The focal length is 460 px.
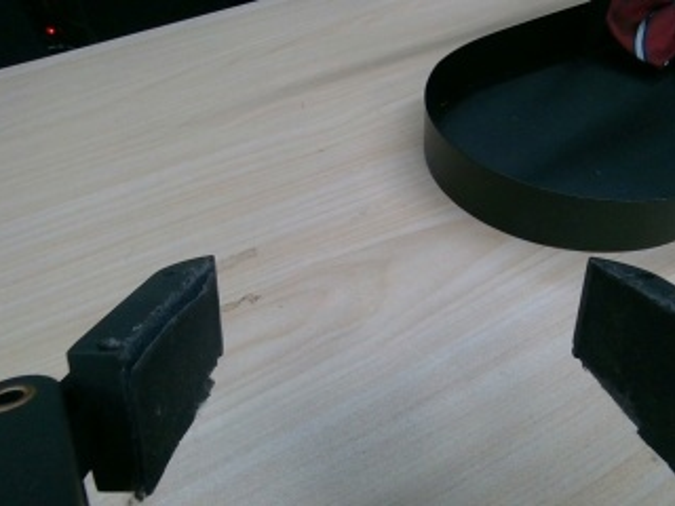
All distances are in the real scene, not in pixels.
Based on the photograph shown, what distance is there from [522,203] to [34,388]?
0.181m

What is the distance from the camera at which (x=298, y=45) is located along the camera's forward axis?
0.361 meters

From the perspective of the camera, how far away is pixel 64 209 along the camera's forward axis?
263 millimetres

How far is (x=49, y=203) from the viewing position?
26.9cm

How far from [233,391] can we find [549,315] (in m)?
0.127

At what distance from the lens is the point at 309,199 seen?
241 millimetres

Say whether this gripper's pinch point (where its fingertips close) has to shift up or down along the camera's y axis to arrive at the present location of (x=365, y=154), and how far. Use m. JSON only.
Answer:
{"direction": "up", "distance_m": 0.063}

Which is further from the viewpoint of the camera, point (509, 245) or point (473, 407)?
point (509, 245)

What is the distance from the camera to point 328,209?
23.5 cm

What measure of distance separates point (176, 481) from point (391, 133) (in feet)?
0.673

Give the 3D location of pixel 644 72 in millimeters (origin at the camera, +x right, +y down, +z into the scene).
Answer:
(190, -112, 273)

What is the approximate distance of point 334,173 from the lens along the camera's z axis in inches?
9.93

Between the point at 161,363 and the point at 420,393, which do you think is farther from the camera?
the point at 420,393

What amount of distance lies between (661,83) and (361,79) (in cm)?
18.6

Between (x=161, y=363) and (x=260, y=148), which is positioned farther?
(x=260, y=148)

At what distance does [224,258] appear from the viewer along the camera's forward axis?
0.222 metres

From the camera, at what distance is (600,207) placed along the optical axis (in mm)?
178

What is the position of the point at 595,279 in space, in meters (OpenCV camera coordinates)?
(0.052, 0.005, 0.089)

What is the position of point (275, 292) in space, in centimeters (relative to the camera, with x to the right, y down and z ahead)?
(-2.7, 1.7, 20.4)

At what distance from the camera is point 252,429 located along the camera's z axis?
166mm

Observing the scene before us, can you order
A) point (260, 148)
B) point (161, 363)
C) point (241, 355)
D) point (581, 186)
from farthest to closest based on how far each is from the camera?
point (260, 148) → point (581, 186) → point (241, 355) → point (161, 363)

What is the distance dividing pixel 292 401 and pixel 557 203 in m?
0.132

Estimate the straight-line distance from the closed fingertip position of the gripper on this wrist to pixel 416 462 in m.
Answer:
0.073

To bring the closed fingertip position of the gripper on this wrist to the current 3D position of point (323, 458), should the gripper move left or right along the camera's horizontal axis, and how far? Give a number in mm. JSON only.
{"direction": "left", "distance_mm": 19}

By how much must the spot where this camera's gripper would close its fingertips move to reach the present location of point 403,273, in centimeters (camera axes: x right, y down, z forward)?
(1.5, 0.1, 8.8)

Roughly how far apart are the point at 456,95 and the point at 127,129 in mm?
215

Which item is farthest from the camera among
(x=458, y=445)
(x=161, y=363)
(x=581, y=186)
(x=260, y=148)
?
(x=260, y=148)
